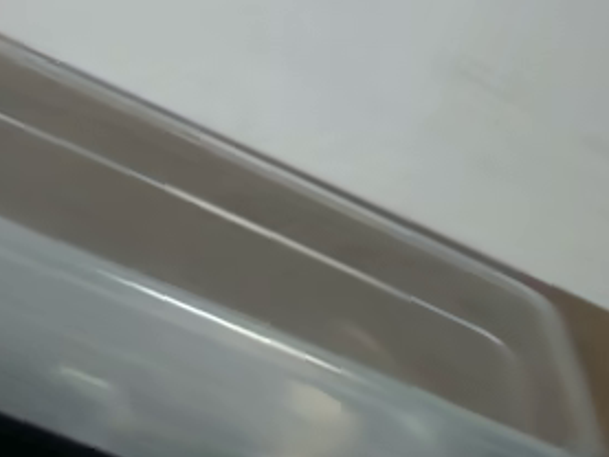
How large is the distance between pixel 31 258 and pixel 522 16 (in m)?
0.432

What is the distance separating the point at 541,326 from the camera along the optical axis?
1.132 feet

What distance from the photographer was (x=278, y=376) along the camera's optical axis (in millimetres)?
258

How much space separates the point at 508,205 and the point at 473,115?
90 mm

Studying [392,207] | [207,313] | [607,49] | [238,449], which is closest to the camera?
[207,313]

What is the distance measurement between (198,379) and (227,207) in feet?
0.394

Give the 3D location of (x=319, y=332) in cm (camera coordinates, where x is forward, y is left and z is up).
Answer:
(39.5, -1.0, -5.7)

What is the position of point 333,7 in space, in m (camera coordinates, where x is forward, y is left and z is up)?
(0.560, -0.024, 0.171)

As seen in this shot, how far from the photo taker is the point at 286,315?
39.3 centimetres

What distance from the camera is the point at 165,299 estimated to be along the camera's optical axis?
0.814ft

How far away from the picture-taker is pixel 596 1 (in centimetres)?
53.3

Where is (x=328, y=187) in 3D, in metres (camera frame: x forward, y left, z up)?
(0.625, -0.023, 0.035)

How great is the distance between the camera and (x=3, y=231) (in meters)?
0.244

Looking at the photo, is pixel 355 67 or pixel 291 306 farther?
pixel 355 67

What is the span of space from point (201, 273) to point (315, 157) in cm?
25.0

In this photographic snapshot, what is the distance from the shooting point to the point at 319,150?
0.613 meters

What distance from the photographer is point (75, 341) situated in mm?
264

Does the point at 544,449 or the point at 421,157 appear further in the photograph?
the point at 421,157

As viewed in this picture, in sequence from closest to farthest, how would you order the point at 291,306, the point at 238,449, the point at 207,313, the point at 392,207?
the point at 207,313 → the point at 238,449 → the point at 291,306 → the point at 392,207

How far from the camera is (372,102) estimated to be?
0.589 meters

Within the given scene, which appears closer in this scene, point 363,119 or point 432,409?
point 432,409

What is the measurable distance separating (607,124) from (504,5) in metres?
0.135

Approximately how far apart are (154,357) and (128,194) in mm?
129
